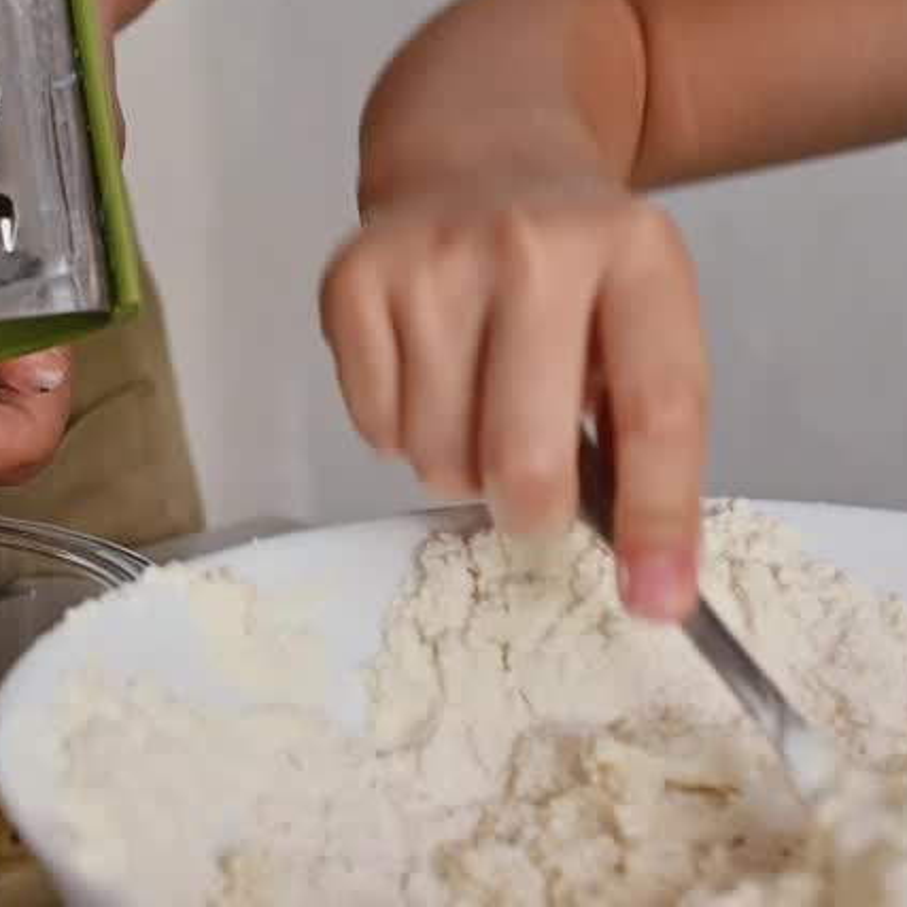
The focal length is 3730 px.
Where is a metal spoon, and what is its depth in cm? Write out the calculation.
Location: (721, 644)
Edge pixels: (578, 430), (829, 784)
Apparent size = √((829 - 578)² + (784 - 430)²) = 434 px
True size ≈ 10.2 cm
Distance = focal length × true size / apparent size = 3730 × 10.2 / 434 = 87.7 cm
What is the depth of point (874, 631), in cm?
91.4
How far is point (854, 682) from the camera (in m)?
0.911
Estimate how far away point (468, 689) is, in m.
0.916
